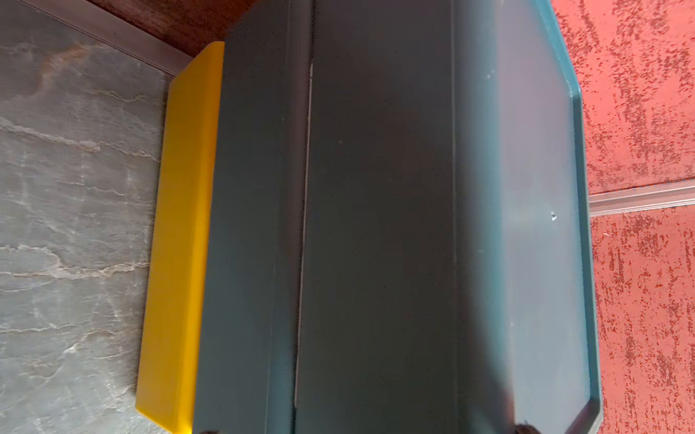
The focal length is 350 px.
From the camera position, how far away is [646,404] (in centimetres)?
53.4

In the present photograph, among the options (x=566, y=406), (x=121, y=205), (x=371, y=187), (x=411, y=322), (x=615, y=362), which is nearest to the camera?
(x=411, y=322)

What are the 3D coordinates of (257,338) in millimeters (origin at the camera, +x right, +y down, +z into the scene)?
(-36, 46, 138)

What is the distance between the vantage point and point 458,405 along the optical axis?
8.0cm

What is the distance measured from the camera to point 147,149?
0.247 meters

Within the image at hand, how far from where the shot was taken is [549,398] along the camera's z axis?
0.125m

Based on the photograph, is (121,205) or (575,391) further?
(121,205)

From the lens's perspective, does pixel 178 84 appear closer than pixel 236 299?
No

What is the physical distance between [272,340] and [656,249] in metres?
0.714

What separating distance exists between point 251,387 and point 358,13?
0.458 ft

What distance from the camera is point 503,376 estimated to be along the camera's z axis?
7.9 centimetres

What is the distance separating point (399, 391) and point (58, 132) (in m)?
0.235

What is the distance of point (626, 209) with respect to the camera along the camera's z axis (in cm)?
60.1

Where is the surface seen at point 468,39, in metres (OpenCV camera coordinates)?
(0.034, -0.045, 0.098)

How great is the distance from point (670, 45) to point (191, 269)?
370 millimetres

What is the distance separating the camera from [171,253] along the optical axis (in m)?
0.208

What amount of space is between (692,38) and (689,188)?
0.422m

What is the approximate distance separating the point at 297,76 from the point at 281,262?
0.074m

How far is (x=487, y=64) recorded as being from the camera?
9.7 centimetres

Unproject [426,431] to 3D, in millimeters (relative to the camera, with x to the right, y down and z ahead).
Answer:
(20, 52, 84)

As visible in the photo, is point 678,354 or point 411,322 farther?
point 678,354

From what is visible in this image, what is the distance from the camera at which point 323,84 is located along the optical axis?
14.3cm

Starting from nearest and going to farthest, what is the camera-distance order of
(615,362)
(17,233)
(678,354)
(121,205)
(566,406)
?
1. (566,406)
2. (17,233)
3. (121,205)
4. (678,354)
5. (615,362)
